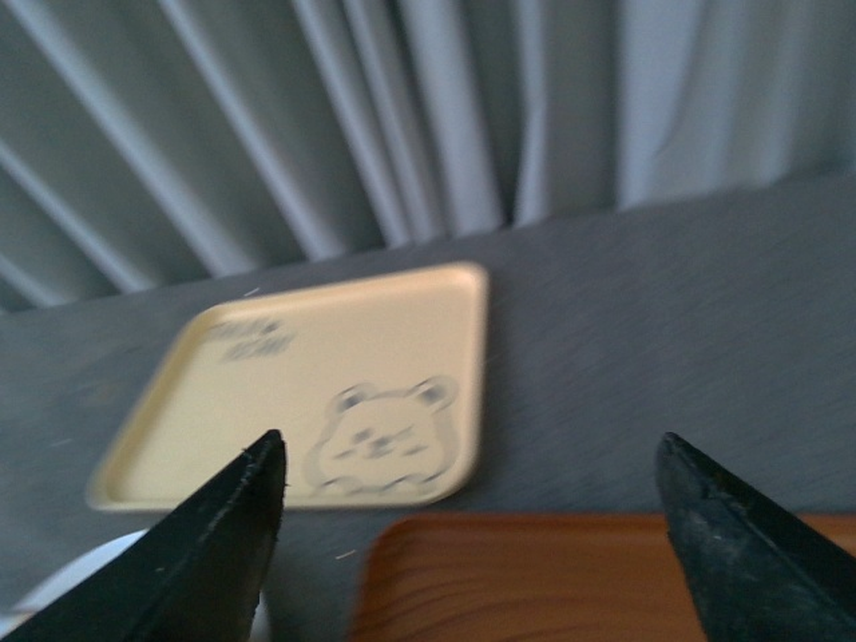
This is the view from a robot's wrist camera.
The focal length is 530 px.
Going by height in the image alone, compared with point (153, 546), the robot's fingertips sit higher.
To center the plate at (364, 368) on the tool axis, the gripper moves 6.1 centimeters to the left and 17.8 centimeters down.
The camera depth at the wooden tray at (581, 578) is 27.2 centimeters.
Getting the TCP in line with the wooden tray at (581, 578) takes 7.0 centimeters to the right and 17.8 centimeters down.
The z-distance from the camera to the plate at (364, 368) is 43.7 centimeters.
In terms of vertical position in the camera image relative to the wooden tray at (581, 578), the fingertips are further up.
